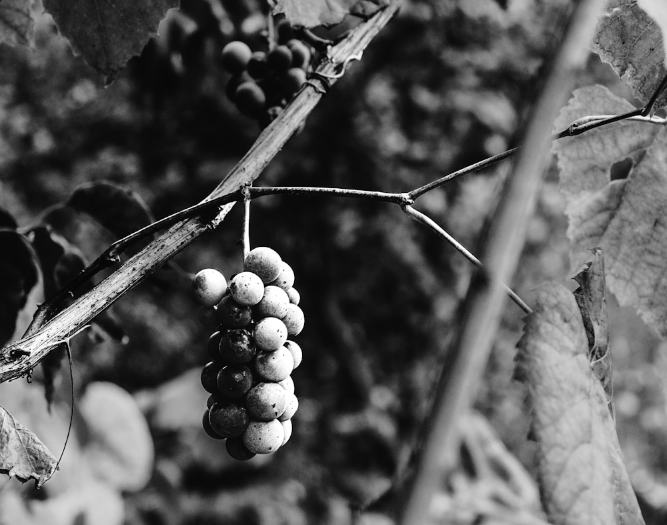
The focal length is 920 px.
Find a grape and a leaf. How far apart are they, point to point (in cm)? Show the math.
Grape: at (266, 401), depth: about 33.7 cm
Leaf: at (595, 321), depth: about 34.8 cm
Offset in the image plane: about 12.7 cm
Depth offset = 34.8 - 33.7 = 1.1 cm
Total distance = sqrt(offset in the image plane^2 + depth offset^2) = sqrt(12.7^2 + 1.1^2) = 12.7 cm
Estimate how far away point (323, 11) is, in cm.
39.4
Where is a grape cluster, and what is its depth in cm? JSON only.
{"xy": [251, 353], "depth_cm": 33.7}
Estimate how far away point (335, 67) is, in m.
0.39
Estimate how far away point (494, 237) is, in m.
0.20
